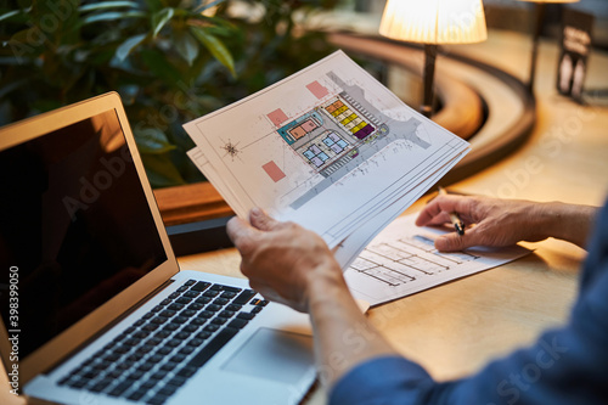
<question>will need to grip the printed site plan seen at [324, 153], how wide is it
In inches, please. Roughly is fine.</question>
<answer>12 in, roughly.</answer>
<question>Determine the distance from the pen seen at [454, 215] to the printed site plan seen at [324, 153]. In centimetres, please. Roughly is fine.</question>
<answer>It's about 24 cm.</answer>
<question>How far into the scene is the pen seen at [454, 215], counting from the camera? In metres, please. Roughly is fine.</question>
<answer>About 1.21 m.</answer>
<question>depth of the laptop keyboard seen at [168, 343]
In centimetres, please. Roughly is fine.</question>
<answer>About 93 cm from the camera.</answer>
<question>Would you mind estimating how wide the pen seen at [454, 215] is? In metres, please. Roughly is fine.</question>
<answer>Something like 0.01 m.</answer>
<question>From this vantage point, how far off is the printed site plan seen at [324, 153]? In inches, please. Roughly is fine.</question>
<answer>The printed site plan seen at [324, 153] sits about 42 in away.</answer>
